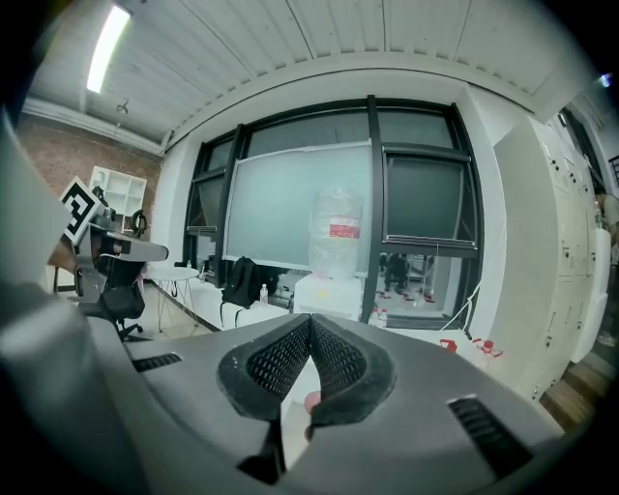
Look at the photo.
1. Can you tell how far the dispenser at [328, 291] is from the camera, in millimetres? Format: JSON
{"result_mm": 607}
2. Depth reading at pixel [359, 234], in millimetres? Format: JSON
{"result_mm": 691}
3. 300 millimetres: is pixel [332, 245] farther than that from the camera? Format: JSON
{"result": true}
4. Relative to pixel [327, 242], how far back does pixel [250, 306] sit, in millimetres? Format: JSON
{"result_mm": 602}
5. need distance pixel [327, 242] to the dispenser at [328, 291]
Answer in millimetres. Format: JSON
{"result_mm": 216}
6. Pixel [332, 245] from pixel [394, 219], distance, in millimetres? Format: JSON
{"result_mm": 741}
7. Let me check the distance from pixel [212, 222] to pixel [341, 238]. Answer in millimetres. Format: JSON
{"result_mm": 1846}
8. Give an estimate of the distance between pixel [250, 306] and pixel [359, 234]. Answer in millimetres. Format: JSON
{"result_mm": 1168}
